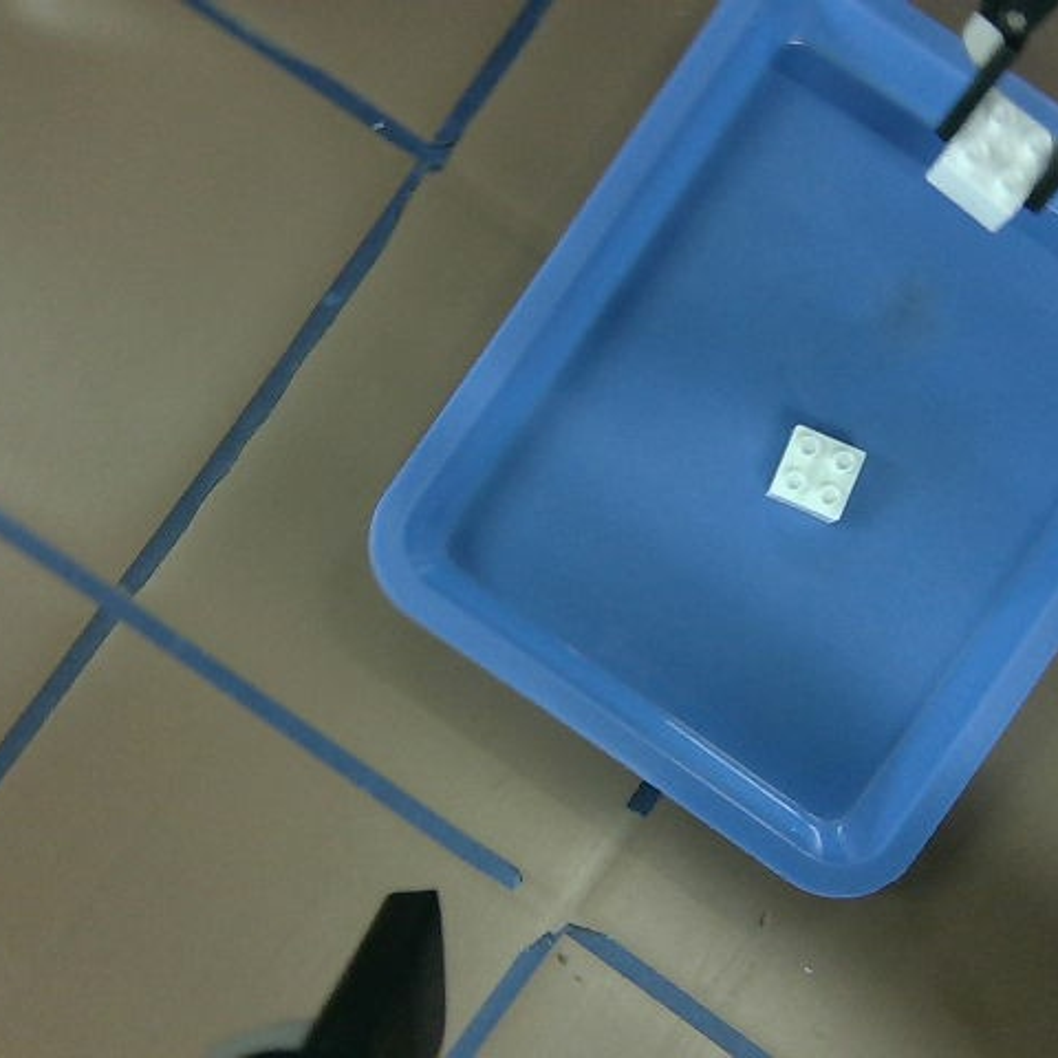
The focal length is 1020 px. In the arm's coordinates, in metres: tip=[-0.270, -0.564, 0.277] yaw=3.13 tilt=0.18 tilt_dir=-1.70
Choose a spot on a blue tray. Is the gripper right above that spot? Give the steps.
Blue tray: pixel (765, 274)
Where the gripper would land: (702, 709)
Error right in the picture ~ 0.033 m
Error up in the picture ~ 0.193 m
Picture right, in the arm's axes = (cos(yaw), sin(yaw)) = (cos(3.13), sin(3.13)) = (-1.000, 0.012)
Picture up, in the arm's axes = (-sin(yaw), cos(yaw)) = (-0.012, -1.000)
Move = error right * picture right + error up * picture up = 0.033 * (-1.000, 0.012) + 0.193 * (-0.012, -1.000) = (-0.035, -0.193) m
Goal = tip + move = (-0.270, -0.564) + (-0.035, -0.193) = (-0.305, -0.757) m
Distance to move = sqrt((-0.035)**2 + (-0.193)**2) = 0.196 m
Lined up (within 0.02 m)? 0.196 >= 0.02, so no
